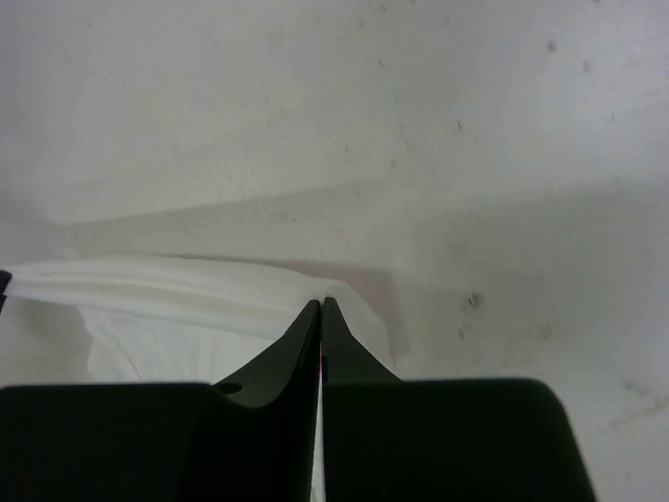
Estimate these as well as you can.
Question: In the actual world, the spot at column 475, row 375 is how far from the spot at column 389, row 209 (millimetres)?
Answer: It comes to 91 millimetres.

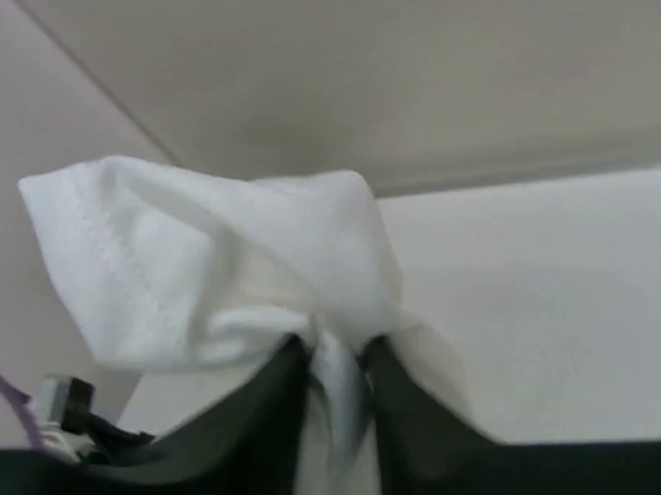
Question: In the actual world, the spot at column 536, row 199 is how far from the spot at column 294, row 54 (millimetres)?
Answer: It comes to 326 millimetres.

